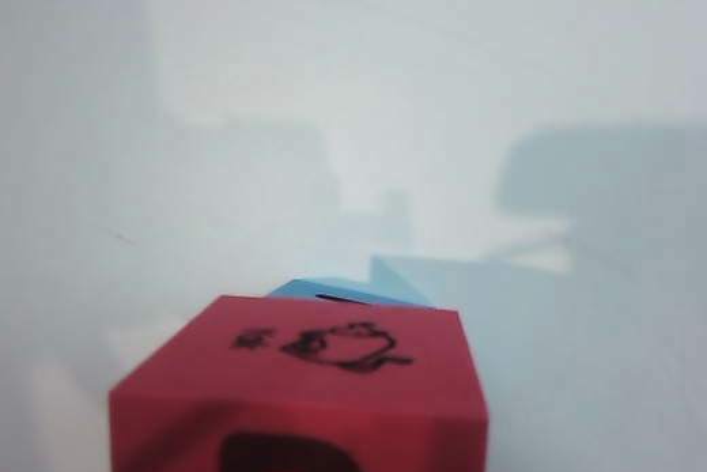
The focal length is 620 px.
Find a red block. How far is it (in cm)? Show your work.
Location: (299, 440)
Opposite edges: (112, 441), (484, 441)
Span in the image = 484 - 112 = 372 px
True span ≈ 4.6 cm
Depth = focal length · true span / span in the image = 620 · 4.6 / 372 = 7.7 cm
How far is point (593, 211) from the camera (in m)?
0.19
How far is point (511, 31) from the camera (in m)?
0.19
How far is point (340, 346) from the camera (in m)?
0.10
